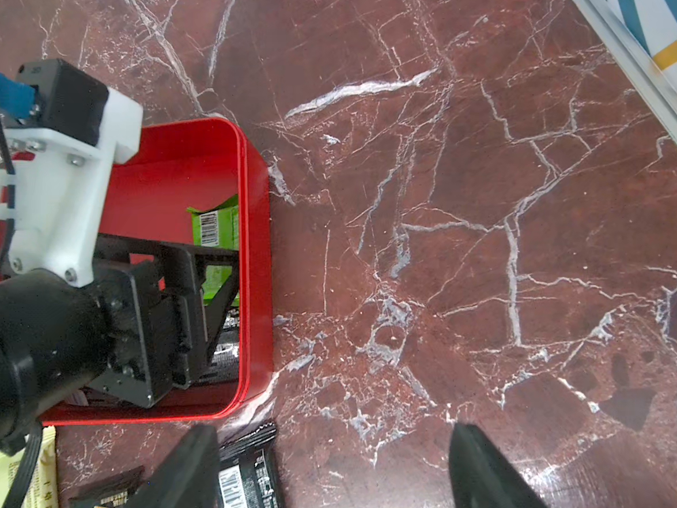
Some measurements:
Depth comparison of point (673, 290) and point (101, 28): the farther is point (101, 28).
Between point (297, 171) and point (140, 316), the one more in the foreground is point (140, 316).
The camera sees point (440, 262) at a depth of 29.0 centimetres.
